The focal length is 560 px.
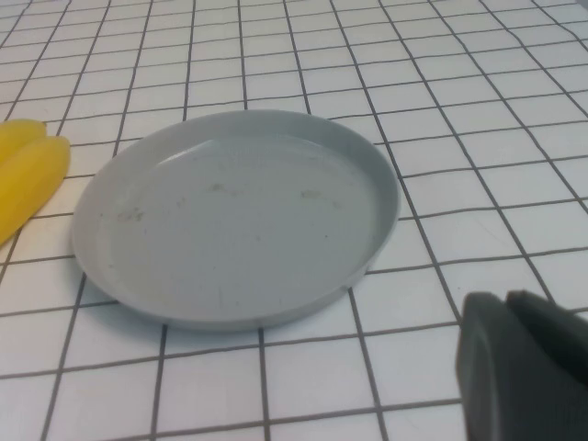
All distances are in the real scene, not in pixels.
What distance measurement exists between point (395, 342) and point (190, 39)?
40.7 cm

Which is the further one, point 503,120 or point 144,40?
point 144,40

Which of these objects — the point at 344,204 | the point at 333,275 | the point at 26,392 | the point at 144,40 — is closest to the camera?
the point at 26,392

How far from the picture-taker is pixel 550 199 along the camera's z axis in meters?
0.338

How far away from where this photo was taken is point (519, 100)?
428 millimetres

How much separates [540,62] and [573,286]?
25.9cm

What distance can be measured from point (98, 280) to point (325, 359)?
12.6cm

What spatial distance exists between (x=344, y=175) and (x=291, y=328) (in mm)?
127

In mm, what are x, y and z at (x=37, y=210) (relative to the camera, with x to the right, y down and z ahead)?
(-162, -14, 358)

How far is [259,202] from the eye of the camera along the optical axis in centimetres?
35.1

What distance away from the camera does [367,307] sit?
28.5 centimetres

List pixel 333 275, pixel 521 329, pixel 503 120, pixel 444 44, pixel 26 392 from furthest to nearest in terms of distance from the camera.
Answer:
pixel 444 44 → pixel 503 120 → pixel 333 275 → pixel 26 392 → pixel 521 329

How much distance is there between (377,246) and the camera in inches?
12.06

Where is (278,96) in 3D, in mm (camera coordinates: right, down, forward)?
(-11, -111, 457)

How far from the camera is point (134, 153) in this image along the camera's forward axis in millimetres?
375

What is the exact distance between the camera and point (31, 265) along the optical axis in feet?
1.077

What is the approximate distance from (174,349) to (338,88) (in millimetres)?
275

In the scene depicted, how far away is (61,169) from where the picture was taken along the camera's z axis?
14.73 inches

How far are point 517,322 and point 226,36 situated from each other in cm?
51.4

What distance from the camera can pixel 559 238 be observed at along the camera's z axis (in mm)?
313

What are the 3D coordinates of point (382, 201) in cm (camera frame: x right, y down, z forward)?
(5.4, -1.9, 33.5)

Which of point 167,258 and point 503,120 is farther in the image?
point 503,120
